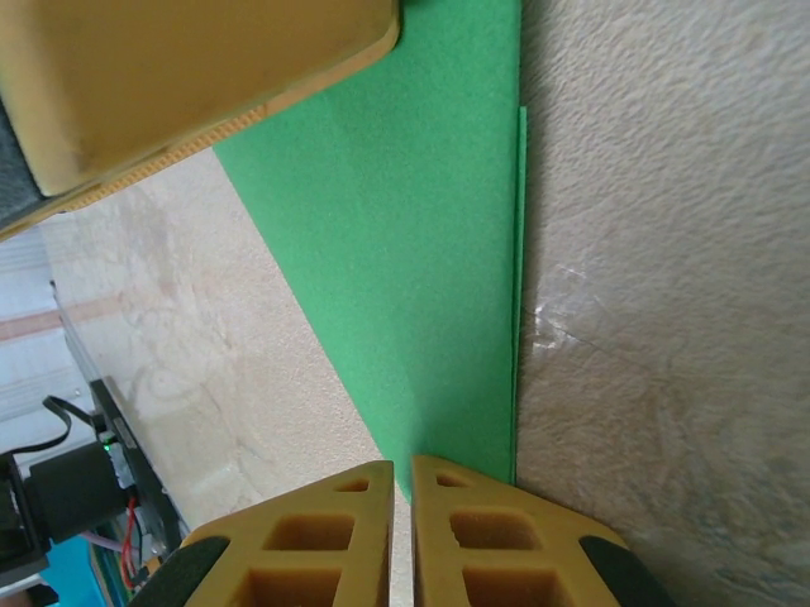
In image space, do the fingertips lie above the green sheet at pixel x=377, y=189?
no

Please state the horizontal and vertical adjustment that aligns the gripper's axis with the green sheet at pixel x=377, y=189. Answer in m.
0.005 m to the left, then 0.052 m up

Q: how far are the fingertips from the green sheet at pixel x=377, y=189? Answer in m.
0.054 m

